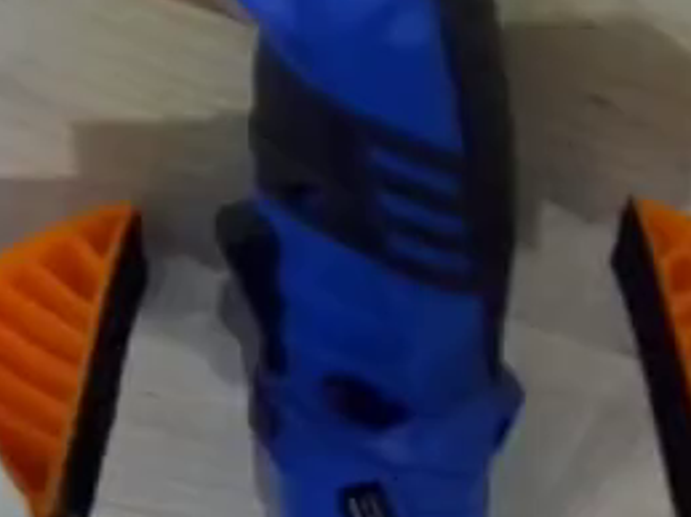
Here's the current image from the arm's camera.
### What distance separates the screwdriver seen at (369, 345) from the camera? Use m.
Around 0.18 m.

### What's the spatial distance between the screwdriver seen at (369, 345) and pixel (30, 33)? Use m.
Around 0.09 m.

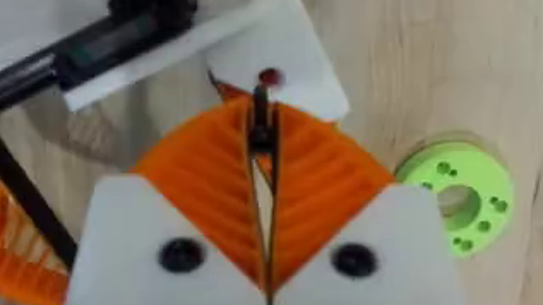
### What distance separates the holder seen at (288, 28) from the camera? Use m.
Around 0.22 m.

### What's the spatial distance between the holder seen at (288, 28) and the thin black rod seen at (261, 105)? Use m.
Around 0.04 m.

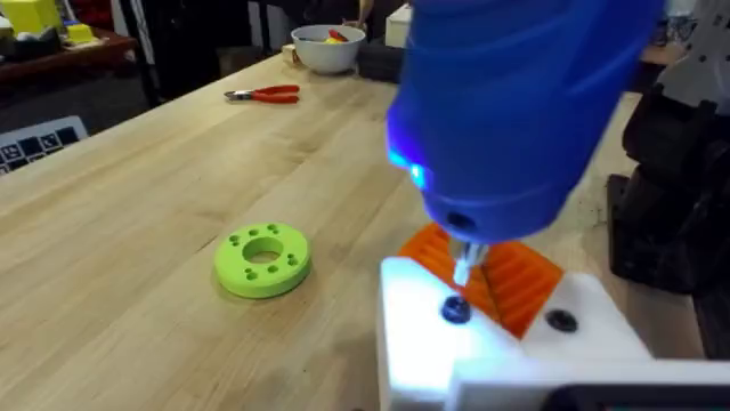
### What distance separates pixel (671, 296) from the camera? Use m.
Around 0.39 m.

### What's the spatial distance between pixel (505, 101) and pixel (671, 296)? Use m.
Around 0.42 m.

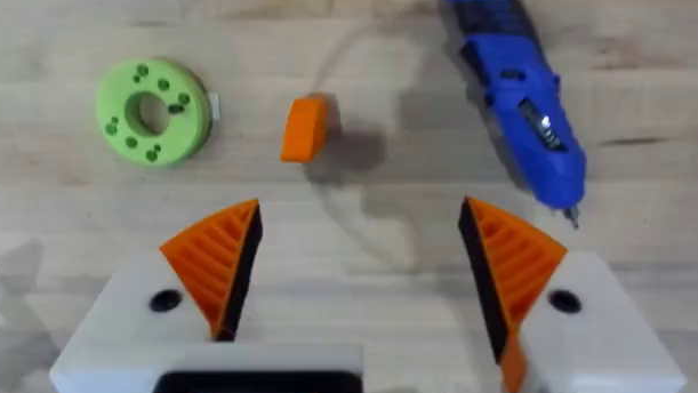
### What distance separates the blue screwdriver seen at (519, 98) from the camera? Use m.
Around 0.30 m.

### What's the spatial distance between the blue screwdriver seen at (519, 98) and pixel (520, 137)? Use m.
Around 0.03 m.

